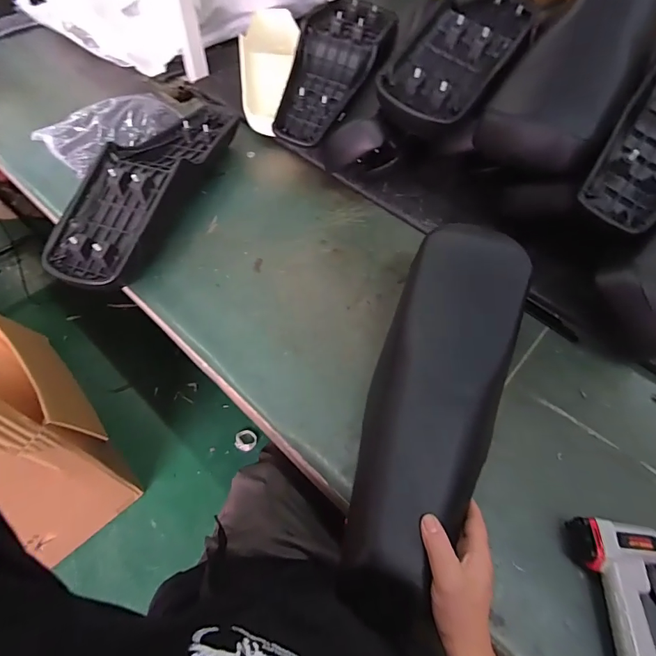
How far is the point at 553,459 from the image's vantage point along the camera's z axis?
58.5cm

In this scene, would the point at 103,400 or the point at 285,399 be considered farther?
the point at 103,400

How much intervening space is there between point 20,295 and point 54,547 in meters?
1.272

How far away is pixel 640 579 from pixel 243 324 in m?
0.609

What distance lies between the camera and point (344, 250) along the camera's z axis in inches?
31.76

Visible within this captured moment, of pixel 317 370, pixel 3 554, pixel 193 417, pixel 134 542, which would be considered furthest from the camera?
pixel 193 417

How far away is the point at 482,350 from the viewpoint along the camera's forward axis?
55.5cm

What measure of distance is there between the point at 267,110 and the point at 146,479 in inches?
44.53

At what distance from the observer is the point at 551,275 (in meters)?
0.718

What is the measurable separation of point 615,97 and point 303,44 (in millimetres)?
624

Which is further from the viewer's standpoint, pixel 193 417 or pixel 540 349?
pixel 193 417

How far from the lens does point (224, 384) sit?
2.154 feet

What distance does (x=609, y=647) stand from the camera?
47.5 centimetres

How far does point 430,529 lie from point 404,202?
0.621 m

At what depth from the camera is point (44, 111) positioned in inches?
42.75

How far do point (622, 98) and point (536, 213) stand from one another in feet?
0.641

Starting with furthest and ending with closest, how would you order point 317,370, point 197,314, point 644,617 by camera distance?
1. point 197,314
2. point 317,370
3. point 644,617

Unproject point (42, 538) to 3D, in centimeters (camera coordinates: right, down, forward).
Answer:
(-66.6, 49.1, 99.6)

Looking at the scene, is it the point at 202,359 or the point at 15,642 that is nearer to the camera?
the point at 15,642

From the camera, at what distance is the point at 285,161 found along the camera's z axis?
0.966 metres

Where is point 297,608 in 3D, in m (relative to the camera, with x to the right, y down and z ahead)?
(-0.032, 0.289, 0.448)

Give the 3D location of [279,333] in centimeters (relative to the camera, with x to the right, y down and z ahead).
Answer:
(-8.0, 0.9, 69.9)

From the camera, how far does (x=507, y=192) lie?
0.761m
